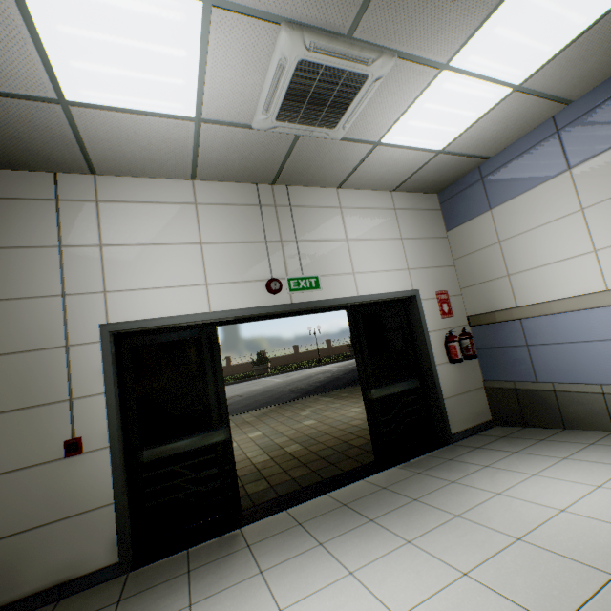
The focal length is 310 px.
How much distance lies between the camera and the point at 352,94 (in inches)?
107

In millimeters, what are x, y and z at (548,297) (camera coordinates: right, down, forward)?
(3111, -104, 3912)

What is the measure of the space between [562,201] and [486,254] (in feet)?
3.65

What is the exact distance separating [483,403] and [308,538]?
11.6 ft

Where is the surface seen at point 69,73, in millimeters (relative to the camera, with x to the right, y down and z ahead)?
(-1683, -1649, 2176)

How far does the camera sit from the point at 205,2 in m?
1.90

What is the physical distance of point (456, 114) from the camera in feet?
10.9

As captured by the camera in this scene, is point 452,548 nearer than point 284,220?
Yes

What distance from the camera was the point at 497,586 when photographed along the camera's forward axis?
165 centimetres

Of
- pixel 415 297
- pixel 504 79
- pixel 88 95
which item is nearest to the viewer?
pixel 88 95

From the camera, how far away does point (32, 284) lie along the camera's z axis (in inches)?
114

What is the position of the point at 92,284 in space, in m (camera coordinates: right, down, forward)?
(-2.16, -0.21, 3.09)

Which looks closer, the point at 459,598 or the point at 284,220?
the point at 459,598

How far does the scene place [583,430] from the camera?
3699 millimetres

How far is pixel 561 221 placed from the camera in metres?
3.70

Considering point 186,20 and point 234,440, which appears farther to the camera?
point 234,440

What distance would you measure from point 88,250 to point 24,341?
3.33 feet

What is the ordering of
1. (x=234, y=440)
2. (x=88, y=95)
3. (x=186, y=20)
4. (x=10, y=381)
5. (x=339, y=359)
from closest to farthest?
(x=186, y=20) < (x=88, y=95) < (x=10, y=381) < (x=234, y=440) < (x=339, y=359)

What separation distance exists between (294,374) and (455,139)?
60.9 ft

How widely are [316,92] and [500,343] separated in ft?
13.7

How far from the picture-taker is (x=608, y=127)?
3232mm

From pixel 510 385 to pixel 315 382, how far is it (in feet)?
34.7

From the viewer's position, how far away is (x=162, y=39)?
2.06 meters
